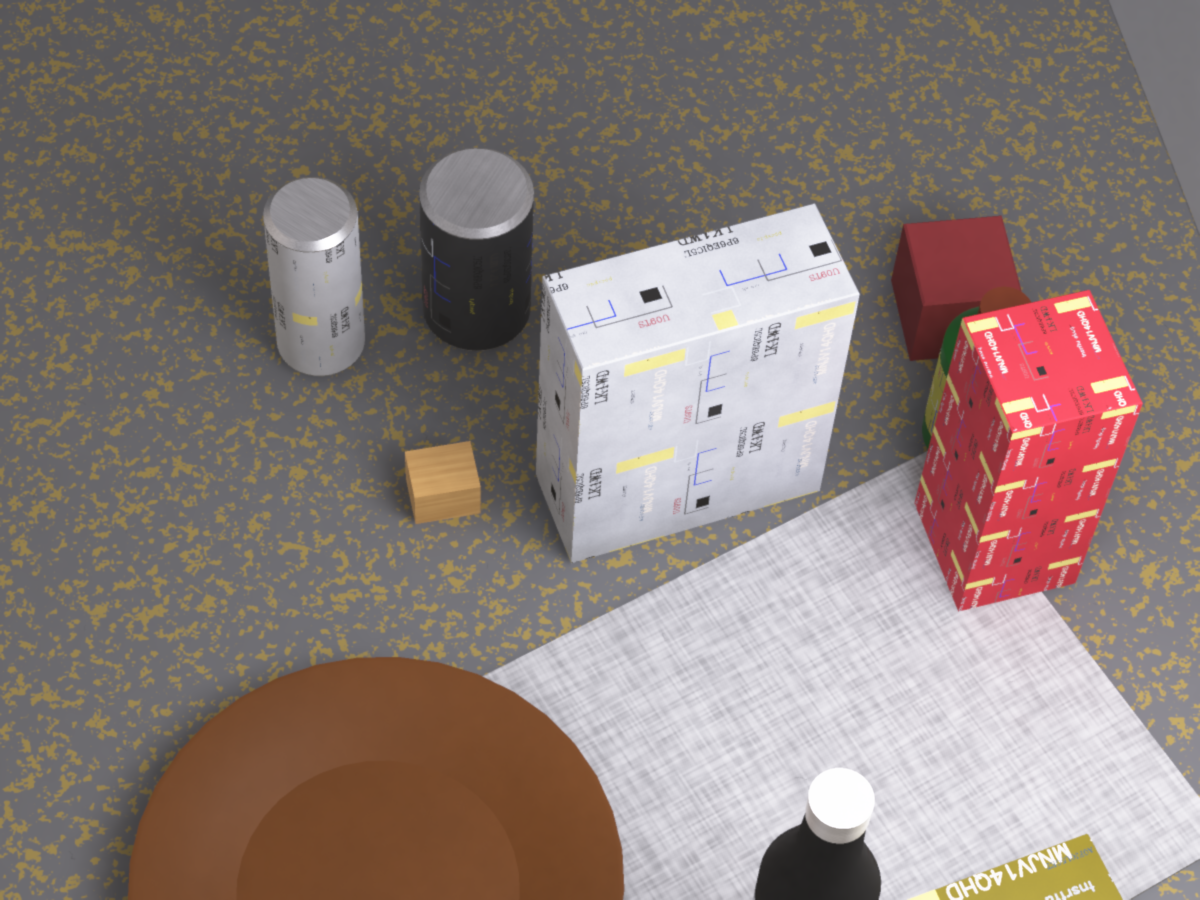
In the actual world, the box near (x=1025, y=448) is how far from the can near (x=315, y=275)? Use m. 0.42
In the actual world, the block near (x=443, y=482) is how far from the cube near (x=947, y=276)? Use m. 0.33
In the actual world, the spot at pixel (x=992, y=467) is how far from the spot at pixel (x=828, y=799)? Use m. 0.27
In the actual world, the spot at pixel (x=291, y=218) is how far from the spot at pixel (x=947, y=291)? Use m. 0.39
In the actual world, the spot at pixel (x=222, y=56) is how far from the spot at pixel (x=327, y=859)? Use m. 0.57
